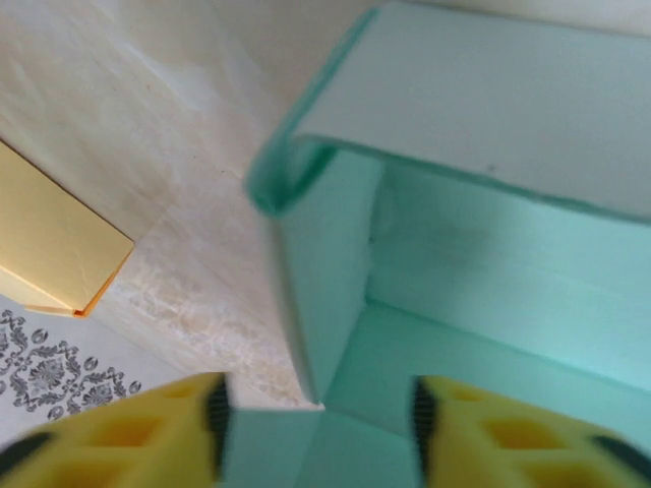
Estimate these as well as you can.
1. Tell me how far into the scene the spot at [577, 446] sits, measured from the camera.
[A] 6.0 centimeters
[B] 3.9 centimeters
[A]
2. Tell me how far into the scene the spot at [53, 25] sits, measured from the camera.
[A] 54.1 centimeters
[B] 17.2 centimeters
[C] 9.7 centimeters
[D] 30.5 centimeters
[C]
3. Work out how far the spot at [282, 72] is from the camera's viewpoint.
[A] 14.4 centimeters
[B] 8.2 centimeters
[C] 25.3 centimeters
[B]
